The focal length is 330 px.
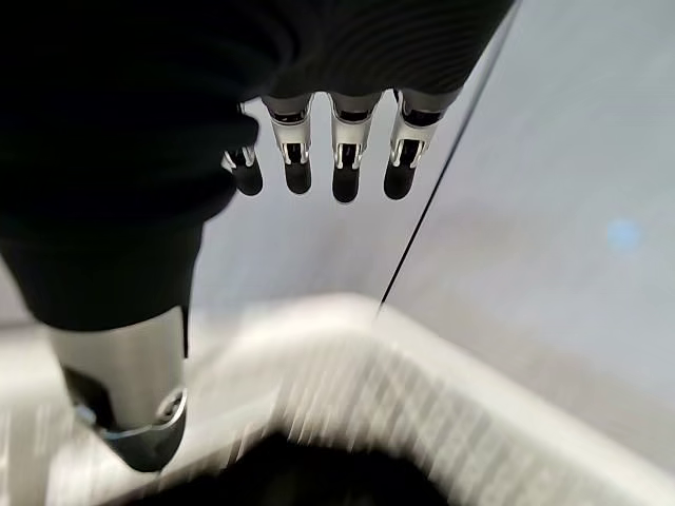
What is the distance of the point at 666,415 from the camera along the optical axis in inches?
14.28

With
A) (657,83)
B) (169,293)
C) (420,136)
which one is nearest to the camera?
(169,293)

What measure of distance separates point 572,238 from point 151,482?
19.65 inches

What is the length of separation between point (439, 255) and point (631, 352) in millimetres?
246

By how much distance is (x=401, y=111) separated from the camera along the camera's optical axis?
12.7 centimetres

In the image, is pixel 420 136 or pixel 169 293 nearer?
pixel 169 293

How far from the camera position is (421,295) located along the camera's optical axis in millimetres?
516

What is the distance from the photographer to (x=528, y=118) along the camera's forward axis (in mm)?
445

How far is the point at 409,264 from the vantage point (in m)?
0.529

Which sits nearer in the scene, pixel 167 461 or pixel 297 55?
pixel 297 55

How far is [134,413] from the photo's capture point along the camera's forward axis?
70 mm

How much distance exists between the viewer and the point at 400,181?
0.583ft

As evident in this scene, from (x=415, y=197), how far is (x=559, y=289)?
23.1cm

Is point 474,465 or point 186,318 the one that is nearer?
point 186,318

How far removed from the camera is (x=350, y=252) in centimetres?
58.9

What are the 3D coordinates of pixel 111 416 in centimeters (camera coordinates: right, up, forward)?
(-4.3, -3.0, 6.8)

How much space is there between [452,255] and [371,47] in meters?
0.464

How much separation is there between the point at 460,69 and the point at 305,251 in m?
0.564

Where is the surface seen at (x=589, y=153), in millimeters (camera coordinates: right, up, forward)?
(328, 141, 409)

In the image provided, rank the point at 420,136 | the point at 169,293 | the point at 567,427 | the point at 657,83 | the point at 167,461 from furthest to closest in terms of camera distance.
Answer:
the point at 657,83, the point at 567,427, the point at 420,136, the point at 167,461, the point at 169,293

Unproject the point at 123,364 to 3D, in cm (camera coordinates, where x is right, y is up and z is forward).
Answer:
(-3.7, -1.8, 6.3)

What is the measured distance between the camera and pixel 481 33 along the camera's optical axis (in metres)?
0.074

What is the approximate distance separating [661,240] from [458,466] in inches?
14.28
